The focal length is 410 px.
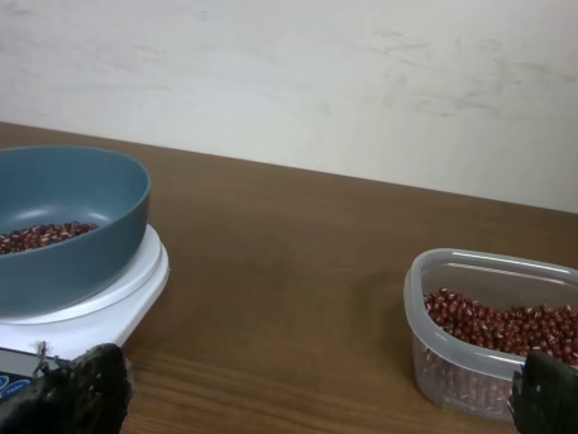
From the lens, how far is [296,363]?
0.309 meters

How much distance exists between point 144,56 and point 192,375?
0.487 meters

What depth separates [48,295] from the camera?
27.3 centimetres

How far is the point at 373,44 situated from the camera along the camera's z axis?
0.531 meters

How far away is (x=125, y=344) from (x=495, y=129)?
1.681ft

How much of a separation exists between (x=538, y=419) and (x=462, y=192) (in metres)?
0.559

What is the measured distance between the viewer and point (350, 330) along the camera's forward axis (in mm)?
341

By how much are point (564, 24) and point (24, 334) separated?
2.055 ft

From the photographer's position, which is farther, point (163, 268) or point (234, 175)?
point (234, 175)

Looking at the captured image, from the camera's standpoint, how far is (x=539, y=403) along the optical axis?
8.2 centimetres

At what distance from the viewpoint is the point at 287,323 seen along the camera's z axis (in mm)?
346

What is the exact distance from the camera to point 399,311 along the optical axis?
365 millimetres

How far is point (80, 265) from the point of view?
27.0 cm

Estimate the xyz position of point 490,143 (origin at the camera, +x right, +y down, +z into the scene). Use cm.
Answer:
(28.3, -10.3, 55.4)

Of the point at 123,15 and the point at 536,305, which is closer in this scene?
the point at 536,305

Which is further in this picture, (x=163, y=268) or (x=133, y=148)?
(x=133, y=148)

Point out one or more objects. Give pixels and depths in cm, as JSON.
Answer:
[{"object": "bowl", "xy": [29, 224], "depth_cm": 37.4}]

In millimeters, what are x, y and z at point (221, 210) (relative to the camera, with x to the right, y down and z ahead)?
(-79, -8, 506)
